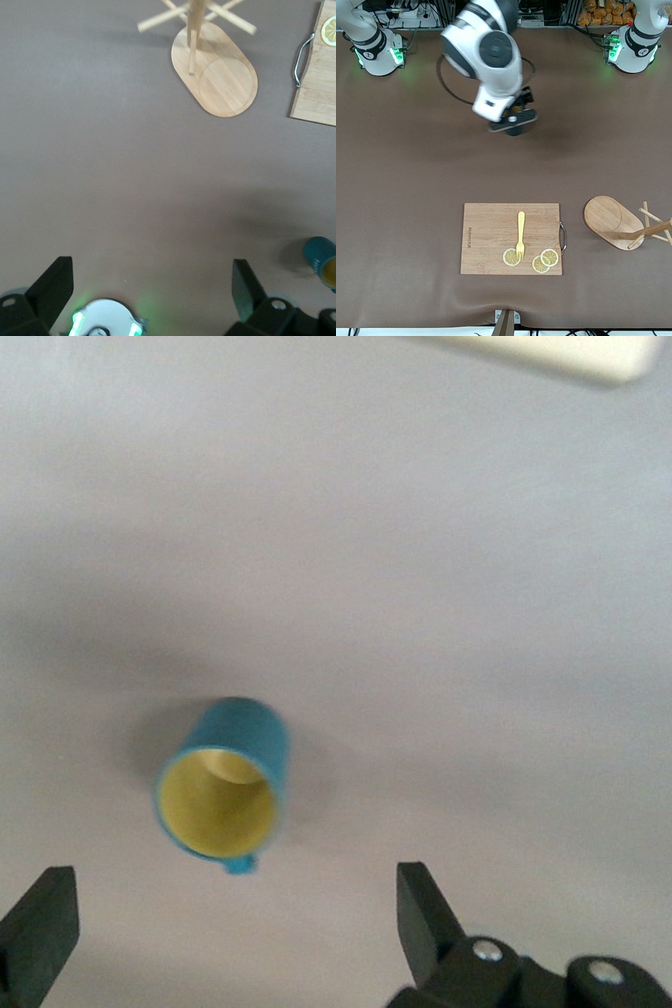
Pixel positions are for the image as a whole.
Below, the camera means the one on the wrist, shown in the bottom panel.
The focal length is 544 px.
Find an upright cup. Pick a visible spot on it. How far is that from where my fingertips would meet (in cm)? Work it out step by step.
Where the fingertips would meet: pixel (241, 871), depth ≈ 16.4 cm
Upright cup: pixel (225, 796), depth ≈ 39.9 cm
Ahead = object depth − fingertip depth = 39.9 − 16.4 = 23.5 cm
Right of the fingertips ≈ -2.7 cm
Down from the fingertips ≈ 3.0 cm
Straight-line distance = √(ahead² + right² + down²) = √(23.5² + (-2.7)² + 3.0²) = 23.8 cm
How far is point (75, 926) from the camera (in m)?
0.147
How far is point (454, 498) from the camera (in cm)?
35.3
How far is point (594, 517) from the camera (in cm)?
34.8
